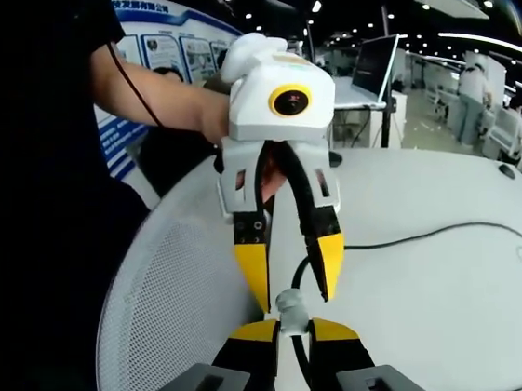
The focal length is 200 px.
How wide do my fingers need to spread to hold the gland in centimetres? 1.7 cm
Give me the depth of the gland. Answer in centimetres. 11.6 cm
